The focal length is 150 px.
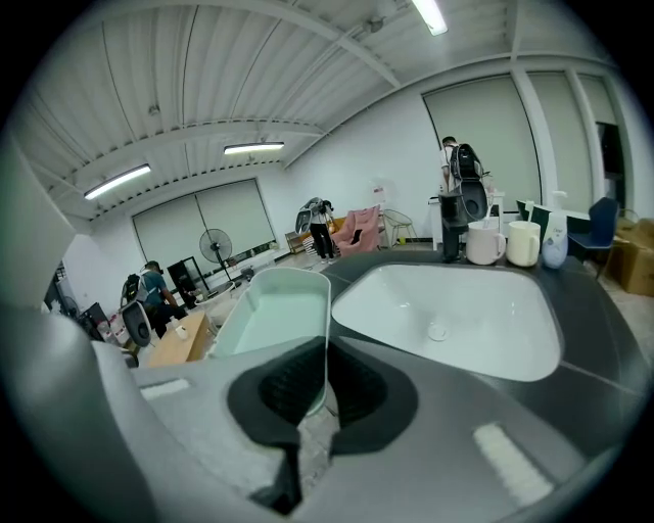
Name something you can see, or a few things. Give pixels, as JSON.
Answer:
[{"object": "pale green rectangular tray", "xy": [274, 318]}, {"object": "white sink", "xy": [450, 318]}, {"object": "bottle", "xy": [554, 244]}]

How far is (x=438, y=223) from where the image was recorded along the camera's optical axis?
191.5 cm

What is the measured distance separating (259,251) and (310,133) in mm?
3455

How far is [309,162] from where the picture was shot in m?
3.787

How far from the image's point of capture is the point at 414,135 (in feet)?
6.414

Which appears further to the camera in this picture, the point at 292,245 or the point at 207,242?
the point at 292,245

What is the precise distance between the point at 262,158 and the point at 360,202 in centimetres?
309.0

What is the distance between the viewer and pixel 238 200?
3870 millimetres

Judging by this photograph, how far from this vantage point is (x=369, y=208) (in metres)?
2.425

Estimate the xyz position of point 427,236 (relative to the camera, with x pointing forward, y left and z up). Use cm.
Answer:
(248.5, -178.7, 42.6)

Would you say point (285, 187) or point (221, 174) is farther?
point (285, 187)

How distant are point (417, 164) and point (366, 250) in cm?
176.5

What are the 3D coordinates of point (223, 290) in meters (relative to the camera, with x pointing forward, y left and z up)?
(1.775, 1.382, -0.402)

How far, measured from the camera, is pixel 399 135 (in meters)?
2.118

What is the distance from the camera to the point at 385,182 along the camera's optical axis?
2.649 m

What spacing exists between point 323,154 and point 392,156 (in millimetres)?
1794

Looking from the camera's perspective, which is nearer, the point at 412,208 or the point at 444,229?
the point at 444,229

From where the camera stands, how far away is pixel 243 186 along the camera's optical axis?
389.6 cm
